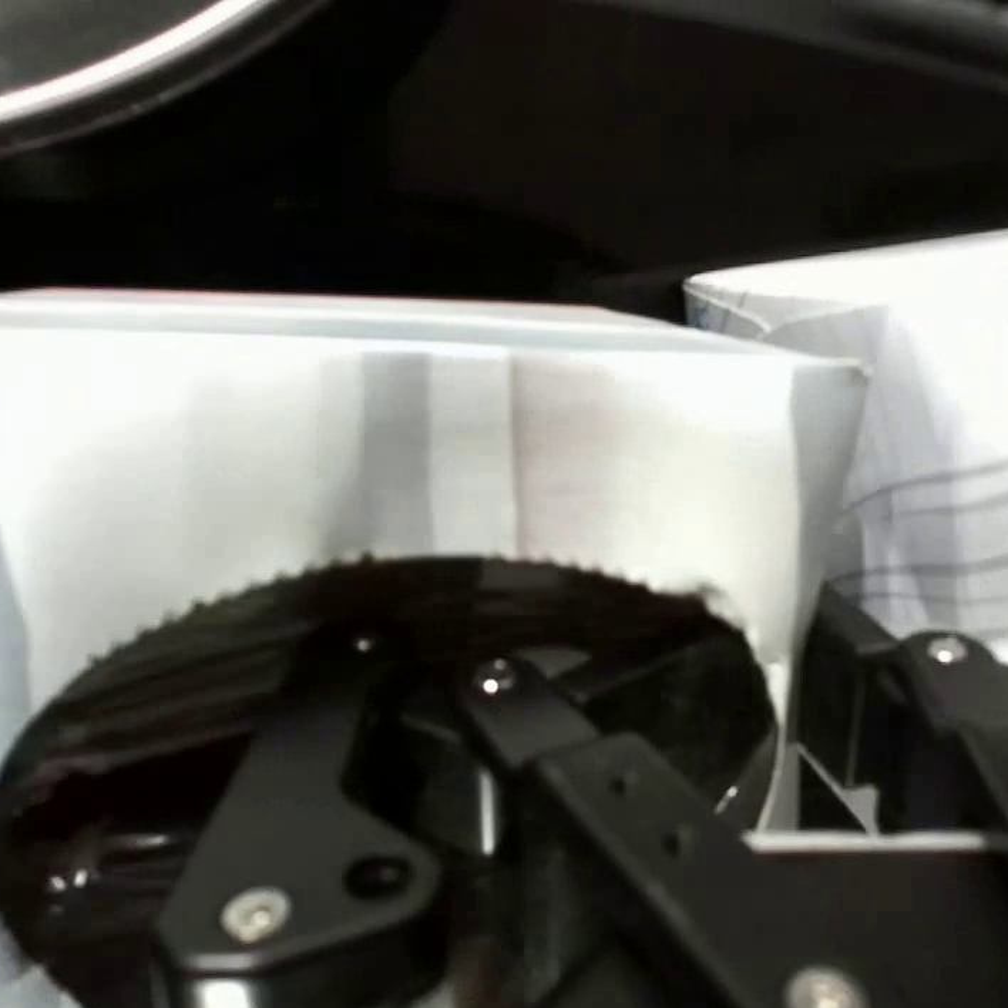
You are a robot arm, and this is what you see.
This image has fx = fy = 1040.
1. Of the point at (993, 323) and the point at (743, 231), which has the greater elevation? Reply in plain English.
The point at (993, 323) is higher.
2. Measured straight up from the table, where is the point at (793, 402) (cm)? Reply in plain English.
Its height is 14.1 cm.
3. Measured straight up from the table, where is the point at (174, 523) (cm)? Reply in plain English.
Its height is 14.7 cm.
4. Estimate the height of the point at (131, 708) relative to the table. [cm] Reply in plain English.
Its height is 14.5 cm.
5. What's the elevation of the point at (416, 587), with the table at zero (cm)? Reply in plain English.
Its height is 14.0 cm.
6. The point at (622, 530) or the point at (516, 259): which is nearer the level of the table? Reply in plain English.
It's the point at (516, 259).
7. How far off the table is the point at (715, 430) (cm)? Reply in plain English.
Its height is 14.1 cm.
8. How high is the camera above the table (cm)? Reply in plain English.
It's 26.6 cm up.
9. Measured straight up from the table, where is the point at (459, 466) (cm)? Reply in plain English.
It's 14.5 cm up.
